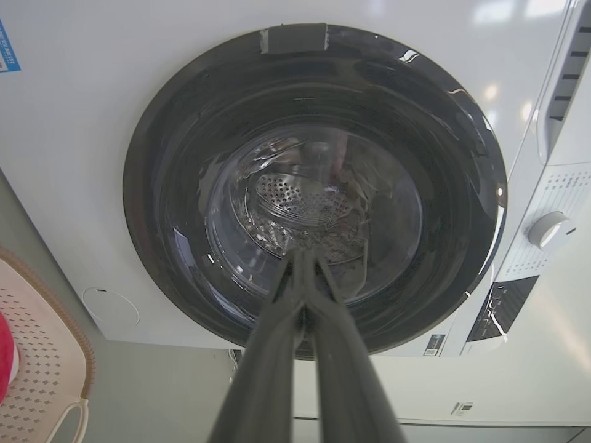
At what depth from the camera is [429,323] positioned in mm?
423

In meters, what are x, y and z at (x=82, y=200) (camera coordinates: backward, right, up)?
(-0.414, -0.292, 0.029)

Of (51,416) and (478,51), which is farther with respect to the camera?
(51,416)

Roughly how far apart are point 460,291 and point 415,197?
5.48 inches

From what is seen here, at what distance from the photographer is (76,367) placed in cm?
41.8

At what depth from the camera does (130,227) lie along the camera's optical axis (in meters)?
0.385

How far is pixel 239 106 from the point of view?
0.994 feet

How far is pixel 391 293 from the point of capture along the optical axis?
0.438 meters

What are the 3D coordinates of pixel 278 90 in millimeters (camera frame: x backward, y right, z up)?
(-288, -17, 127)

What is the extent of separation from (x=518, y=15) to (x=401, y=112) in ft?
0.413

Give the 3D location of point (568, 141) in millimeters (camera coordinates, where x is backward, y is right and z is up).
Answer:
(-292, 282, 82)

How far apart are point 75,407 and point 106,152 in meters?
0.360

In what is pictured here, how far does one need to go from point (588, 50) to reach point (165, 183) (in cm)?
44.9

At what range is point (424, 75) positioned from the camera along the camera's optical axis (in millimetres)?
260

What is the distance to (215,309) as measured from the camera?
45.9 centimetres

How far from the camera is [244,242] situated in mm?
448

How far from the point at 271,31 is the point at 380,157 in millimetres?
174

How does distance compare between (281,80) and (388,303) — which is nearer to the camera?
(281,80)

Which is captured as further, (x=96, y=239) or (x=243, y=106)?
(x=96, y=239)

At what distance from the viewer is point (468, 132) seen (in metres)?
0.287

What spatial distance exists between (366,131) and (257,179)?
5.96 inches
